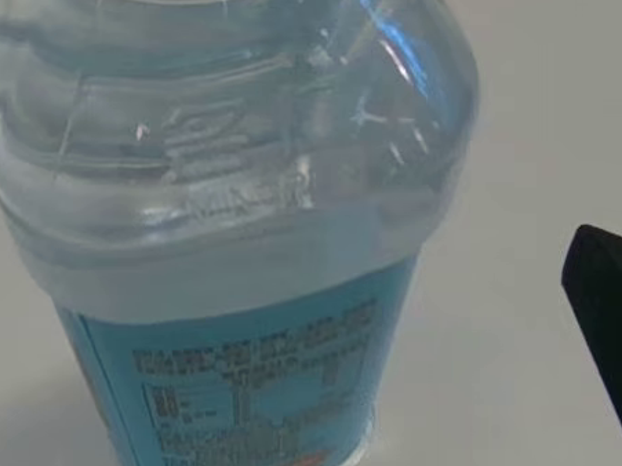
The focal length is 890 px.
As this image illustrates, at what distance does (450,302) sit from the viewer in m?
0.232

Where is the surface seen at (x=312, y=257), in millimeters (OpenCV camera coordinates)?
(0, 3, 102)

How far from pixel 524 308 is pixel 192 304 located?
5.79 inches

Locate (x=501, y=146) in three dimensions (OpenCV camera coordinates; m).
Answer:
(0.052, -0.023, 0.261)

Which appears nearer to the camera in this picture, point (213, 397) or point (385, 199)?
point (385, 199)

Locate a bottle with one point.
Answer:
[226, 138]

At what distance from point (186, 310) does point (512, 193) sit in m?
0.164

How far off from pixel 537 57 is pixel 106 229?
0.703ft

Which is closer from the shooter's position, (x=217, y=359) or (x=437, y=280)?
(x=217, y=359)

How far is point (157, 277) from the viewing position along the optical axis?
0.096 meters

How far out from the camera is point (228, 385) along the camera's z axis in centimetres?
12.4

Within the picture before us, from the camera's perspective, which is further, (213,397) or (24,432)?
(24,432)

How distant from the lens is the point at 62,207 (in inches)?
3.68

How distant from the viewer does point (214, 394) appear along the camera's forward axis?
0.413ft

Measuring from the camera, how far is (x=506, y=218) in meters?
0.248

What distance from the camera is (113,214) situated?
0.091 meters

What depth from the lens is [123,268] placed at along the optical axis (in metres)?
0.094

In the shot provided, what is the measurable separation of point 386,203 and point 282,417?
5.3 centimetres
